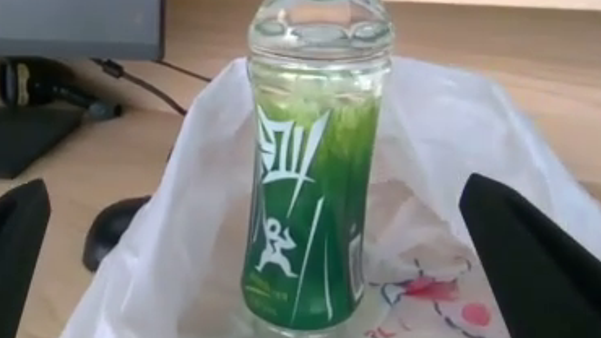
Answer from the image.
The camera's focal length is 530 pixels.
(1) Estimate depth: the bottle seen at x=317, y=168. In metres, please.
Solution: ~0.250 m.
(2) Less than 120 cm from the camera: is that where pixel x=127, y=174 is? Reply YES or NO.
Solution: YES.
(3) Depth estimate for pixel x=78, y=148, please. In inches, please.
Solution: ~21.5 in.
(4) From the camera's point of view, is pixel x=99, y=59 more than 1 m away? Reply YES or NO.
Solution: NO.
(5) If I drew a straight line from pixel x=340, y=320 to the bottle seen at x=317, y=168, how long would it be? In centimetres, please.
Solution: ~9.2 cm.
